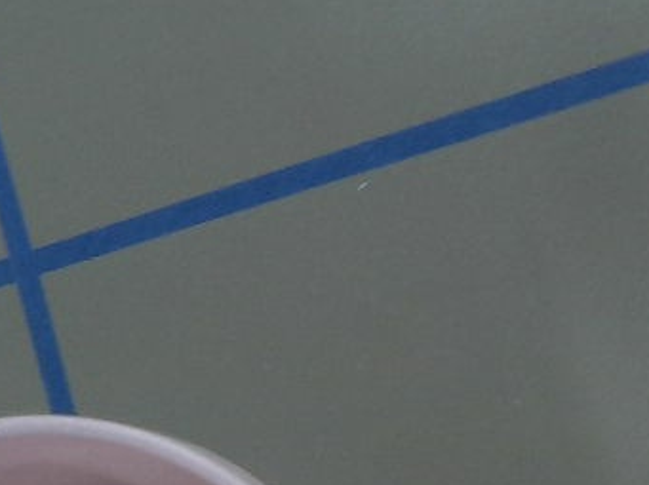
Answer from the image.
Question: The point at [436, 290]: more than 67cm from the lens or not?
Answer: No.

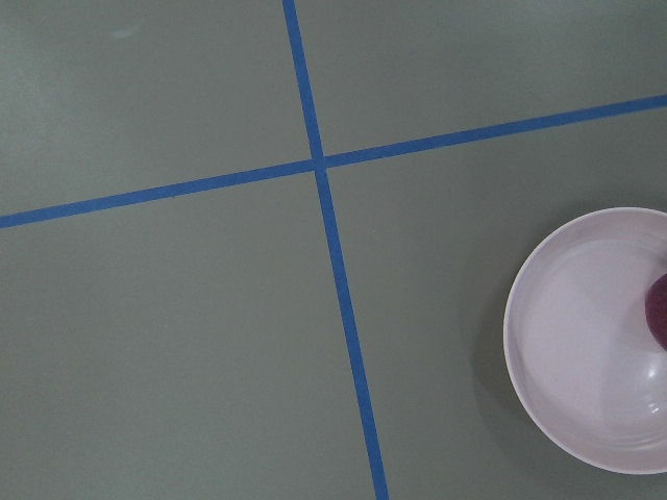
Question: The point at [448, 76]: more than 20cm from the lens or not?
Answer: Yes.

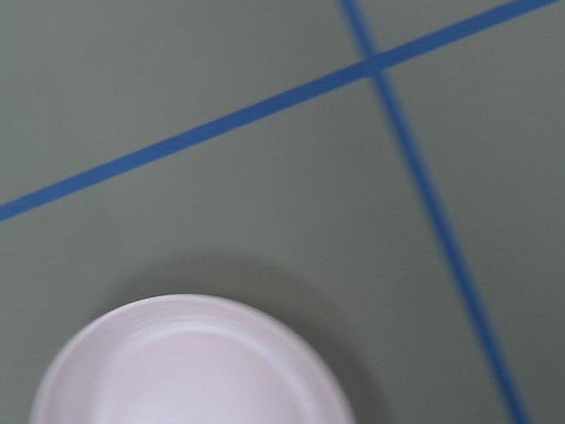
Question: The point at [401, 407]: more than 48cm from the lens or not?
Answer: No.

